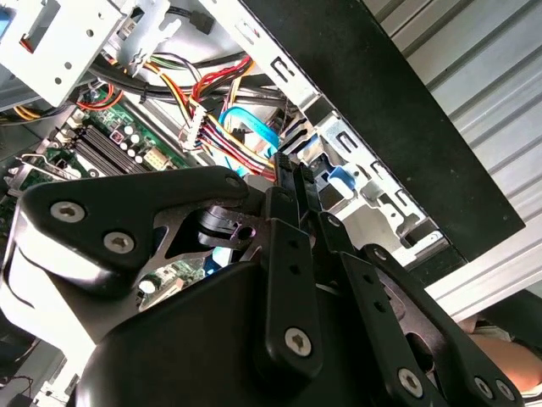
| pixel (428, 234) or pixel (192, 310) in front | Pixel (192, 310) |
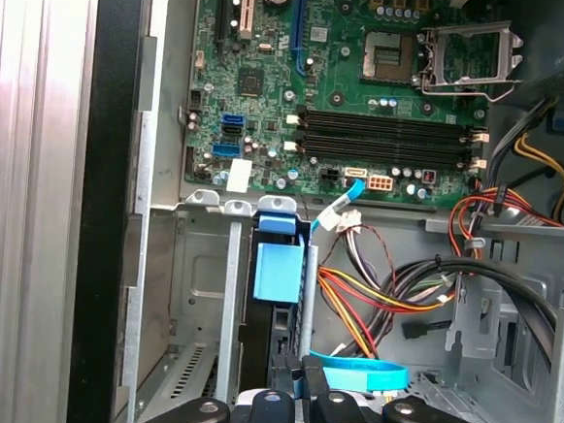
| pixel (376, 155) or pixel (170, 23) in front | Pixel (170, 23) |
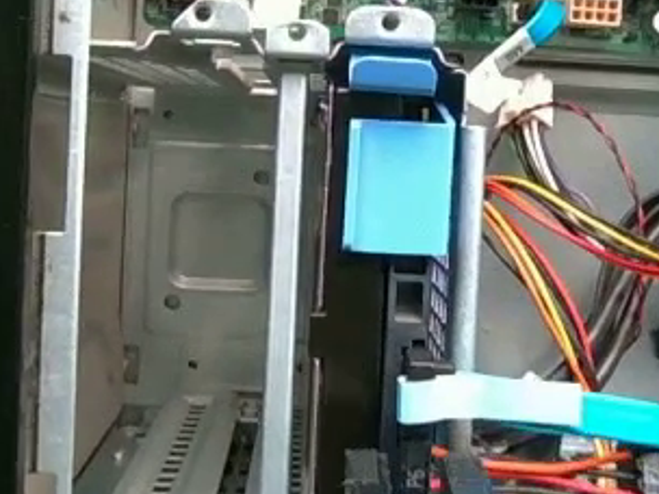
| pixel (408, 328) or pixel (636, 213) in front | Pixel (408, 328) |
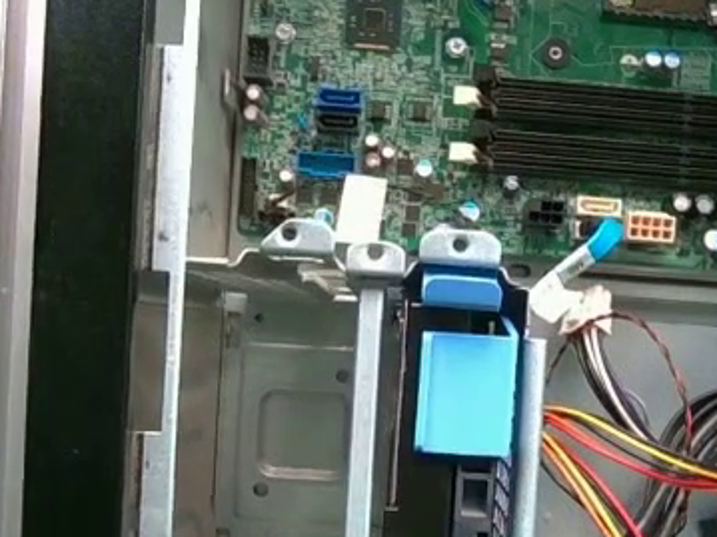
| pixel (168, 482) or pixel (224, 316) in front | Pixel (168, 482) |
